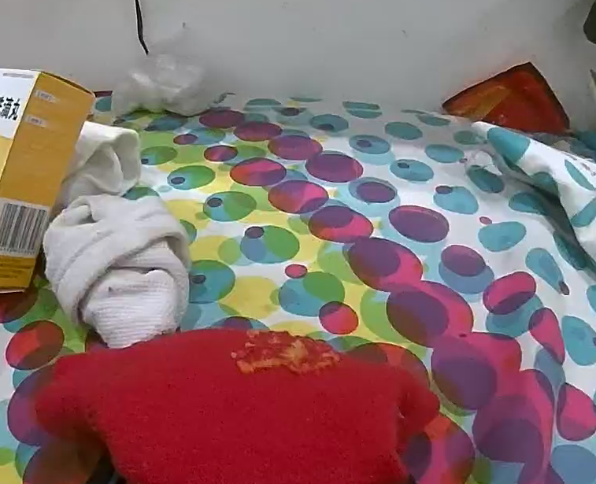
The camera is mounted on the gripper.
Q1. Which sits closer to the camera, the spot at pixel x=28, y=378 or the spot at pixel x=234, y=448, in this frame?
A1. the spot at pixel x=234, y=448

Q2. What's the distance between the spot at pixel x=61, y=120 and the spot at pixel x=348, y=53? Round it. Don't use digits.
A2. eight inches

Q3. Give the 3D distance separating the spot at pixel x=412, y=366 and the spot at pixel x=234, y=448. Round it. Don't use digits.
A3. three inches

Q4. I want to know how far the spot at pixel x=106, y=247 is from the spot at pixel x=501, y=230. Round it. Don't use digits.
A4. seven inches

